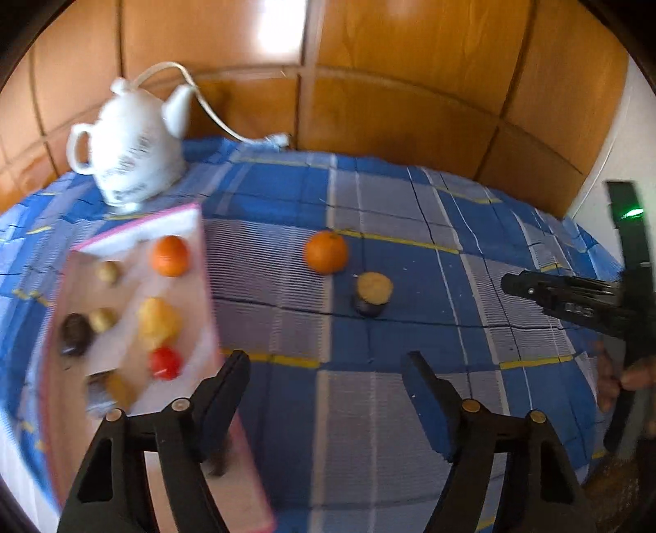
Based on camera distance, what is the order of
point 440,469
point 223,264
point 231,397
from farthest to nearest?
point 223,264 → point 440,469 → point 231,397

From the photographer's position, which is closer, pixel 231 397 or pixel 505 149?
pixel 231 397

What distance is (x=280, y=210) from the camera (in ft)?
0.964

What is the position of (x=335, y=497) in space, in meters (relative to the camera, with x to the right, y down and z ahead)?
(0.006, 0.142, 0.126)

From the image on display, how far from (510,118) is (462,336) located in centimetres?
47.1

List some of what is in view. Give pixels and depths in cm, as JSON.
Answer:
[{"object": "yellow fruit", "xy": [158, 322], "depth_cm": 15.8}, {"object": "wooden wall panels", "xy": [410, 82], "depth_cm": 31.2}, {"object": "pink-rimmed tray", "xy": [203, 287], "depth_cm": 17.9}, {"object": "white kettle", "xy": [129, 151], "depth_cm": 21.5}]

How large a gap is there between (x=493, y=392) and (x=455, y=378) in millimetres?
48

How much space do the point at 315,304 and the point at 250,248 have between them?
0.094 m

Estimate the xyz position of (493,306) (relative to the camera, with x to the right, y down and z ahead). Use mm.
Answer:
(196, 24, 248)

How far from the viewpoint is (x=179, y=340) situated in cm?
17.7

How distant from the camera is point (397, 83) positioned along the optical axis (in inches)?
12.44

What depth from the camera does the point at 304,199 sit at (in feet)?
1.030

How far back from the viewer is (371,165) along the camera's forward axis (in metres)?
0.398

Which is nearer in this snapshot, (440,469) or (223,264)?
(440,469)

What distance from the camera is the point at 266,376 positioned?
0.176 meters

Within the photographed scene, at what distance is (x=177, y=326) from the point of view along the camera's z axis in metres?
0.177

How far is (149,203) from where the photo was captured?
286 millimetres

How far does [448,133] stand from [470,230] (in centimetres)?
22.1
